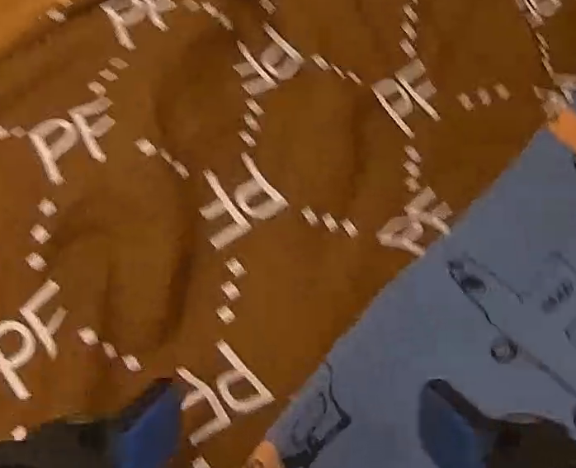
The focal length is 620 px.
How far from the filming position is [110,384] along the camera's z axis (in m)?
0.186

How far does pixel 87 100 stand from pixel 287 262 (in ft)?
0.325

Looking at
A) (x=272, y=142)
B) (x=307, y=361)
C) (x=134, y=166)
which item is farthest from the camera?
(x=272, y=142)

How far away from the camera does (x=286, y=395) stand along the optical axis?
18.9 cm

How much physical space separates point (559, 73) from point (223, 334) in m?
0.195

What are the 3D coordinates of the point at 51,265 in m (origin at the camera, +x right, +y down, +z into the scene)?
(-0.080, 0.010, 0.198)

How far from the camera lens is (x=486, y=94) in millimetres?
266

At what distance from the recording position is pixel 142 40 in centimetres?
24.7

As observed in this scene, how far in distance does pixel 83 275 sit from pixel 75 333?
0.069ft

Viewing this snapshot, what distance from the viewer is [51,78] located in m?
0.228

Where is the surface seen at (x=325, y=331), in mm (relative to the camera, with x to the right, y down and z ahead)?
(12, 32, 202)

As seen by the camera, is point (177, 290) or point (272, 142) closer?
point (177, 290)

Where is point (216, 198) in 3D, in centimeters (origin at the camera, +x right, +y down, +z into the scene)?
(-2.7, -1.3, 23.3)

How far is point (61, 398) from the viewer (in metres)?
0.175

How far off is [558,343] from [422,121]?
0.116m

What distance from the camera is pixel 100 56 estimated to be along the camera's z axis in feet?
0.779

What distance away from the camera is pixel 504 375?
191 millimetres

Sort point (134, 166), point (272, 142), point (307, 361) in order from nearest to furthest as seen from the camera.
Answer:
point (307, 361) < point (134, 166) < point (272, 142)

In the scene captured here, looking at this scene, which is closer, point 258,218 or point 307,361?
point 307,361

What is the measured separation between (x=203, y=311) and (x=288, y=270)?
34 millimetres

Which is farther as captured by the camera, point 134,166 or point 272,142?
point 272,142

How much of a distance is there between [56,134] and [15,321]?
0.238ft

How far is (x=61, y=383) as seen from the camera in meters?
0.178
